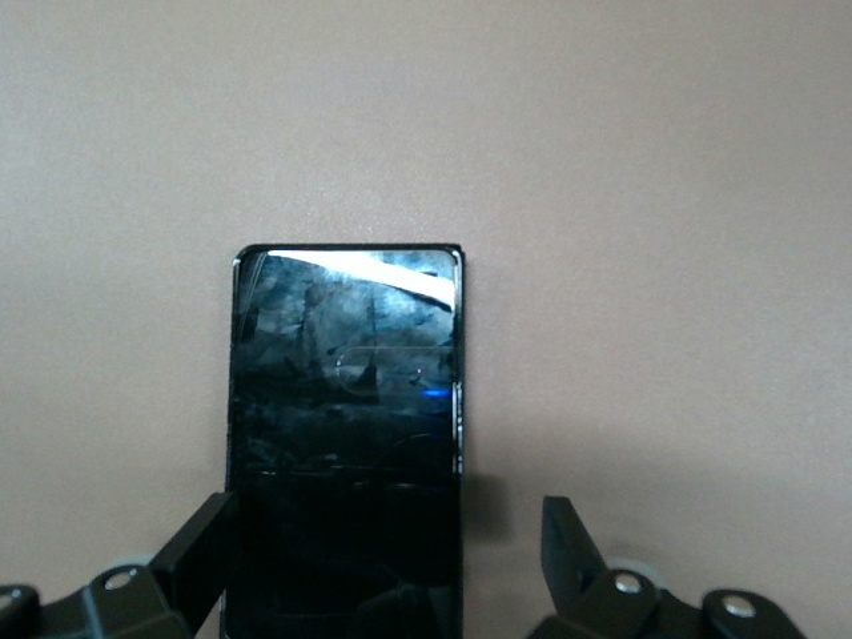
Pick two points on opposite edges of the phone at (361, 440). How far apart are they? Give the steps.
True span ≈ 7.3 cm
Edge pixels: (227, 440), (461, 441)
Span in pixels = √((461 - 227)² + (441 - 440)²) = 234 px
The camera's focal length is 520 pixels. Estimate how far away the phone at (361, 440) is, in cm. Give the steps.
Distance from the camera = focal length × true span / span in pixels = 520 × 7.3 / 234 = 16.2 cm
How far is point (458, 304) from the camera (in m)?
0.16
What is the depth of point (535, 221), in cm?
17.1
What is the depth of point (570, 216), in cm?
17.1
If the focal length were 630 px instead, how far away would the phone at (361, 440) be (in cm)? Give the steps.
Distance from the camera = focal length × true span / span in pixels = 630 × 7.3 / 234 = 19.7 cm
